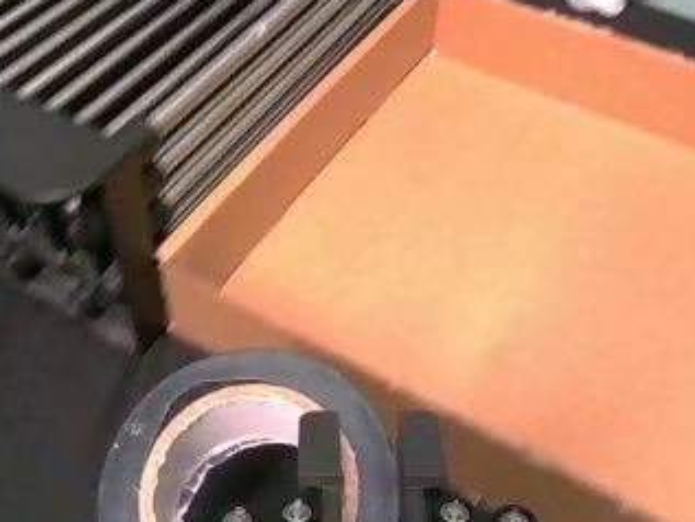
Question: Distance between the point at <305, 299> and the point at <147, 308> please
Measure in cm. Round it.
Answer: Roughly 6 cm.

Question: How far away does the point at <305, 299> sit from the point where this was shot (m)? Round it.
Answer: Roughly 0.31 m.

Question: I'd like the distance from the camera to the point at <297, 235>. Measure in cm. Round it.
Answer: Roughly 33 cm.

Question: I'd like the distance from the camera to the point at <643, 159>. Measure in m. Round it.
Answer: Roughly 0.37 m.

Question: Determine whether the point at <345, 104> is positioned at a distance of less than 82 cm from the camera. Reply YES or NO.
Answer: YES.

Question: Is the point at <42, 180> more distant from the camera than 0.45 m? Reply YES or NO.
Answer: NO.

